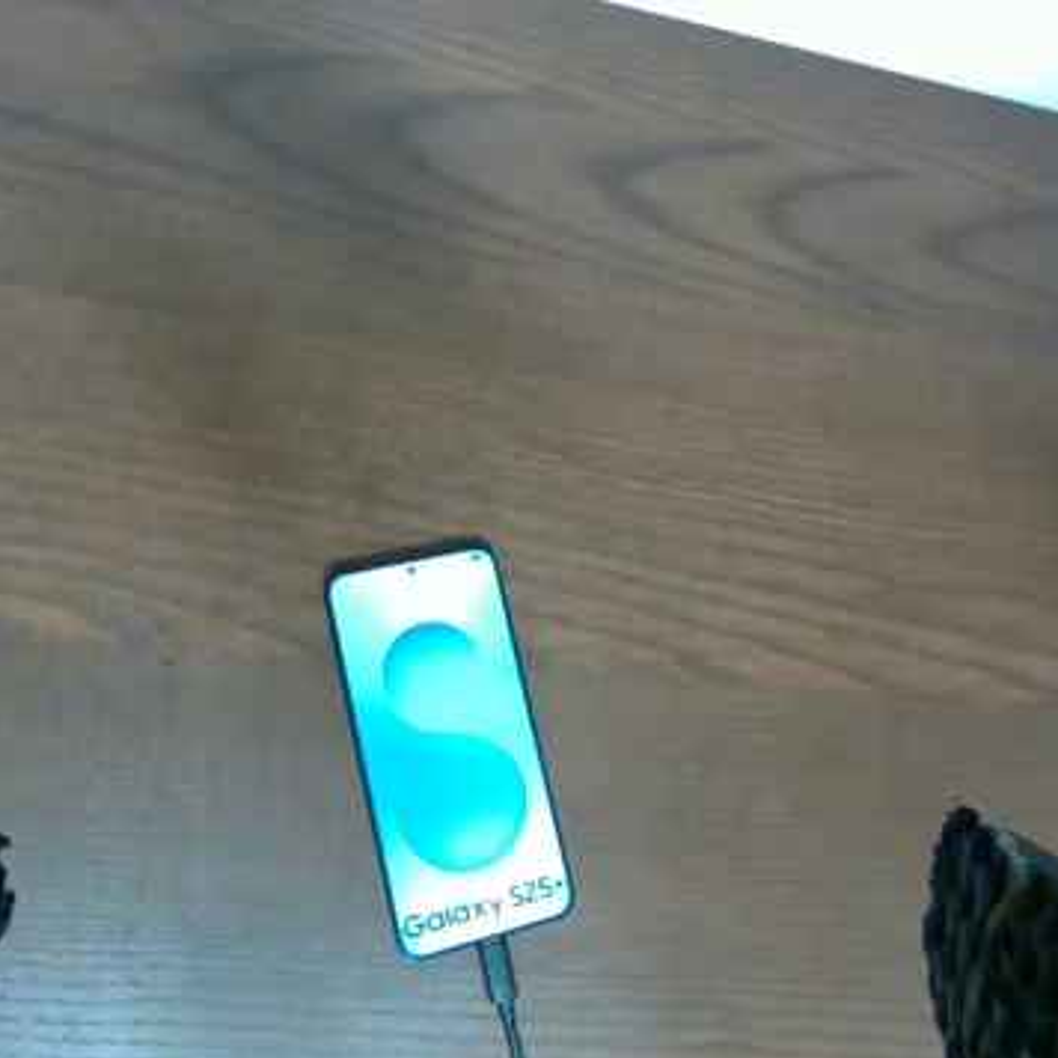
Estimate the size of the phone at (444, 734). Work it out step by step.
True span ≈ 16.1 cm
Edge pixels: (404, 551), (490, 936)
Span in pixels = √((490 - 404)² + (936 - 551)²) = 394 px
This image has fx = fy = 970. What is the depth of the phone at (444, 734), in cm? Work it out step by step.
Depth = focal length · true span / span in pixels = 970 · 16.1 / 394 = 39.6 cm
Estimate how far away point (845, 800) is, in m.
0.446
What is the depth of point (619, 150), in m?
0.488
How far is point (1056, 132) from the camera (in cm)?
57.0
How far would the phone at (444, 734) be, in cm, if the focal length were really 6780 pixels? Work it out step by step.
Depth = focal length · true span / span in pixels = 6780 · 16.1 / 394 = 277.1 cm
